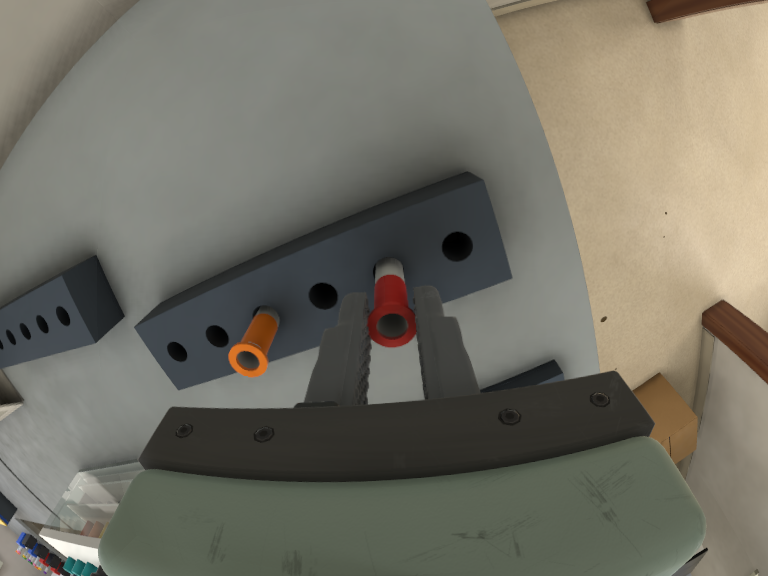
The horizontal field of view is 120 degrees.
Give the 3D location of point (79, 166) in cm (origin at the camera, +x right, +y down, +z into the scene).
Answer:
(-24.1, -9.6, 20.8)

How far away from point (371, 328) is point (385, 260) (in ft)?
0.187

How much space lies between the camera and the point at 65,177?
0.211m

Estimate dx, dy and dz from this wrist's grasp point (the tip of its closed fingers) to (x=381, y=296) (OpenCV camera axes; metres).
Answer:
(-0.005, -0.006, -0.004)

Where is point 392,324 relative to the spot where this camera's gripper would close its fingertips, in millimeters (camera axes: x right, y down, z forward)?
(0, 7, 0)

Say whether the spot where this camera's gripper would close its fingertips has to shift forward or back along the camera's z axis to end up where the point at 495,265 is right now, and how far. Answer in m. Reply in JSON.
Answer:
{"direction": "forward", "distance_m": 0.034}

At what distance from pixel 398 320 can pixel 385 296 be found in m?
0.014

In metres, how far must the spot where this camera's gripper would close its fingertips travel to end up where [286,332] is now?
0.085

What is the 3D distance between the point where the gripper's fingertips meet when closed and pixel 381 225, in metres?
0.050

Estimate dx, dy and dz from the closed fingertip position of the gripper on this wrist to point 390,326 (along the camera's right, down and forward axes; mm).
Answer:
(-1, 8, -2)

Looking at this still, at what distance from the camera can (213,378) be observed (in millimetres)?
235

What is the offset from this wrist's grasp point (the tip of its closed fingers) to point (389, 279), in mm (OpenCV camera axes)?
(-1, -13, 10)

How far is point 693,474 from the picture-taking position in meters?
1.455

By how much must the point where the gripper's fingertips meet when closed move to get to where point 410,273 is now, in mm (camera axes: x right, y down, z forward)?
(11, -17, 37)

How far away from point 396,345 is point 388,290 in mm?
25

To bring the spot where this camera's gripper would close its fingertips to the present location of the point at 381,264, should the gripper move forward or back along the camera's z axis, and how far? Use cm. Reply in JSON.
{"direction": "forward", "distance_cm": 3.1}

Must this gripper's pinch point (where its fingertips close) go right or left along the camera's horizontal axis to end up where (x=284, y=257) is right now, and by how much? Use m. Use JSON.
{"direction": "left", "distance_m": 0.059}

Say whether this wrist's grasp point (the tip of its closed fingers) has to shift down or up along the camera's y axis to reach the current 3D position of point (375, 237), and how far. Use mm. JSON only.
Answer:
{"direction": "up", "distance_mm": 36}

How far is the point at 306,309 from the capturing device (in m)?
0.211

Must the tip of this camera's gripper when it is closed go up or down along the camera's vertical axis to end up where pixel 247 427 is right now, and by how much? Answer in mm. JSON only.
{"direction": "down", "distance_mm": 21}
